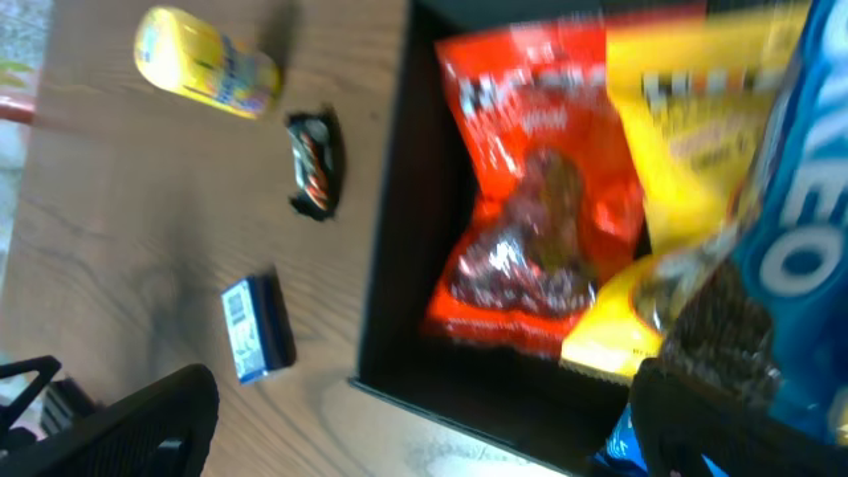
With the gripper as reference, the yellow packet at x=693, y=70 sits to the right.
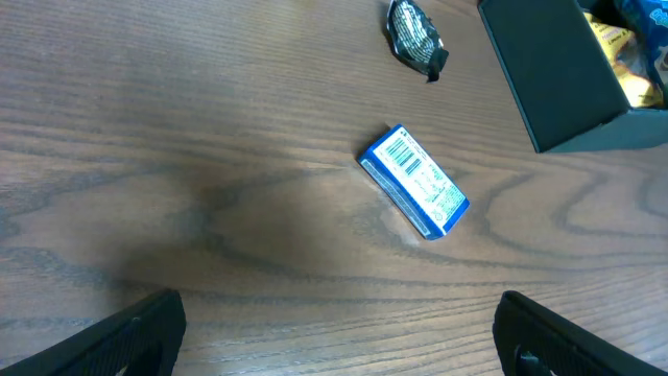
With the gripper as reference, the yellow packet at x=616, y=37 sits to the right.
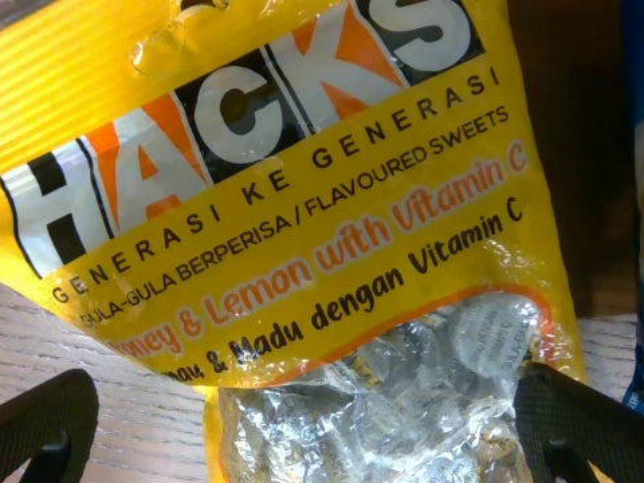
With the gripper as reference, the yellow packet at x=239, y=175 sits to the left.
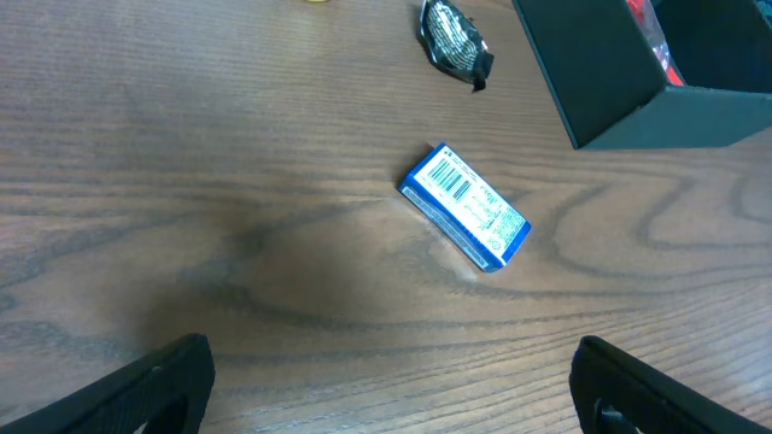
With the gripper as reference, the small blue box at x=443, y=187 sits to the right.
